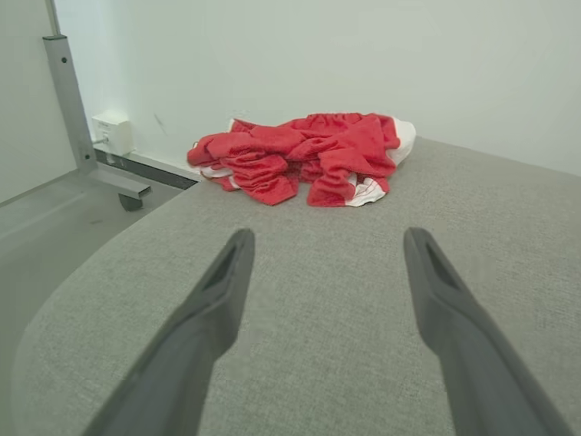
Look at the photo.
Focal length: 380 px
Of the two, the spot at (x=52, y=173) and the spot at (x=318, y=51), which is closest to the camera? Answer in a sentence. -> It looks like the spot at (x=318, y=51) is nearer.
How far away does the spot at (x=464, y=364) sit from the point where this was shot? Tell me briefly. -> 67 millimetres.
Quick check: how far is the spot at (x=539, y=51) from the spot at (x=193, y=315)? Tell me briefly. -> Somewhere around 682 millimetres.
Depth reading at the spot at (x=193, y=315)? Tell me briefly. -> Estimated at 78 millimetres.
checking depth order, the spot at (x=87, y=297) or the spot at (x=539, y=51) nearer the camera? Tell me briefly. -> Closer: the spot at (x=87, y=297)
What distance is the spot at (x=284, y=319) from the camera at? Tell me briefly. -> About 248 millimetres from the camera.
